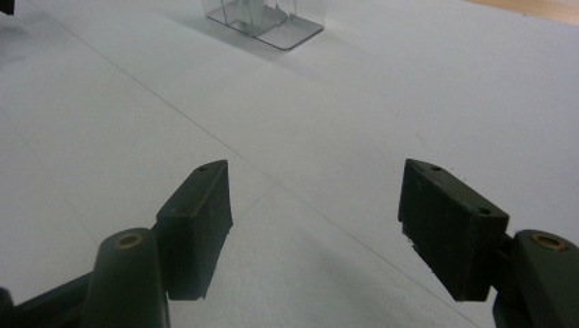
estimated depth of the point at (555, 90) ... 21.6cm.
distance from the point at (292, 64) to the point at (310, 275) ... 18.0cm.
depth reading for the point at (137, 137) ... 21.0cm.
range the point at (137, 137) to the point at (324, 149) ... 13.2cm.
